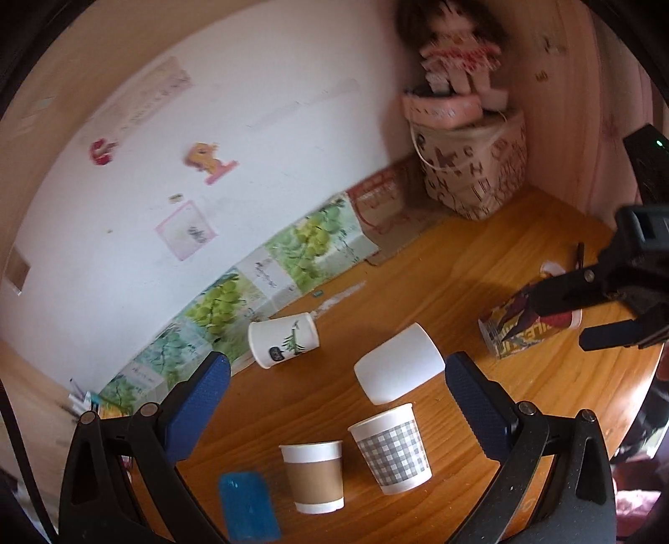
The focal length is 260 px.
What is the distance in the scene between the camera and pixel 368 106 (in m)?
0.330

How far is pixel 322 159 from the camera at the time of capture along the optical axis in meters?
0.355

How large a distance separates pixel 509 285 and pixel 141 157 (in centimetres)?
52.4

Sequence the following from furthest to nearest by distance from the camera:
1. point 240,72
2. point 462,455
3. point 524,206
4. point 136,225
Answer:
point 524,206, point 136,225, point 240,72, point 462,455

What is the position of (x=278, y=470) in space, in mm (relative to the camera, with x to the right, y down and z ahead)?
(-75, 250, 264)

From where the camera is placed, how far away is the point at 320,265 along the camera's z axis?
1.518 feet

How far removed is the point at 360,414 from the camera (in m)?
0.283

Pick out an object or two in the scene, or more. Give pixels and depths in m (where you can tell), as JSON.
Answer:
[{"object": "small leaf-print cup", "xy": [284, 339], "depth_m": 0.329}, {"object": "blue cup", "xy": [249, 506]}, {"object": "checked cup", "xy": [391, 450], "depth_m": 0.193}, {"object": "brown-sleeved cup", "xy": [314, 475], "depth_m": 0.204}]

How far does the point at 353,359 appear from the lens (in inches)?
13.12

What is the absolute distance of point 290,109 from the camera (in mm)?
289

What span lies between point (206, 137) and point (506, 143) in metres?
0.438

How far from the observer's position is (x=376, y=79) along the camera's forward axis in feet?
0.998

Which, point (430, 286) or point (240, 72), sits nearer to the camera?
point (240, 72)

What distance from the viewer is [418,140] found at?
0.366m

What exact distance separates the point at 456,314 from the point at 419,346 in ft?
0.318

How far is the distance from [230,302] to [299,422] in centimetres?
23.6

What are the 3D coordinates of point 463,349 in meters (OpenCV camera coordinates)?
(0.158, 0.086, 0.281)

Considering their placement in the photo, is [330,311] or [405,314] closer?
[405,314]
